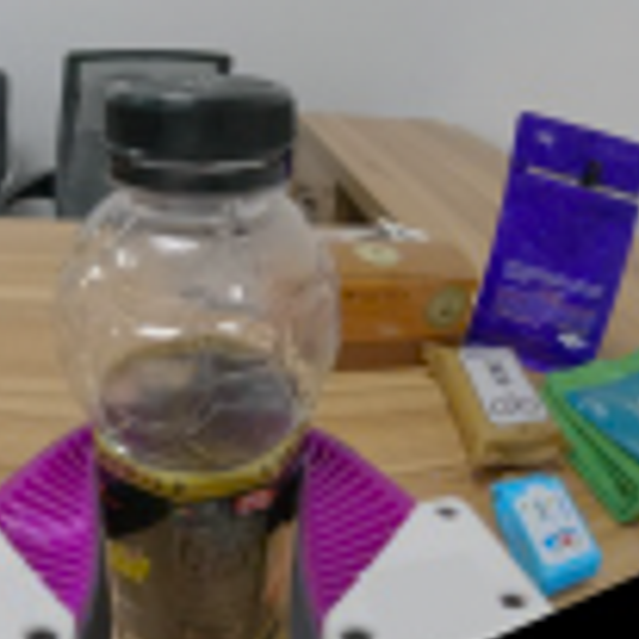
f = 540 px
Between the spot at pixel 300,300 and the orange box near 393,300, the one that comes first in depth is the spot at pixel 300,300.
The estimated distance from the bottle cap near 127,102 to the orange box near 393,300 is 32 centimetres.
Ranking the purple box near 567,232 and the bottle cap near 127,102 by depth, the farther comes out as the purple box.
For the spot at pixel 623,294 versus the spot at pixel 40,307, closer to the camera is the spot at pixel 40,307.
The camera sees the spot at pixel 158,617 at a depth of 14 centimetres.
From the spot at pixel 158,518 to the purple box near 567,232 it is 39 centimetres.
